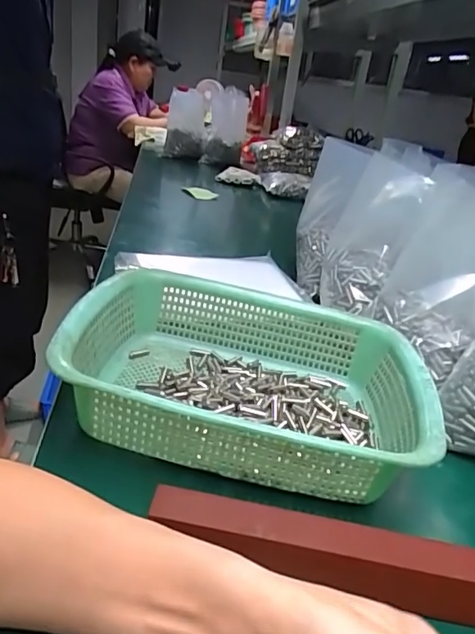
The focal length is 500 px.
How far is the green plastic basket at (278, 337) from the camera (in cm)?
44.0
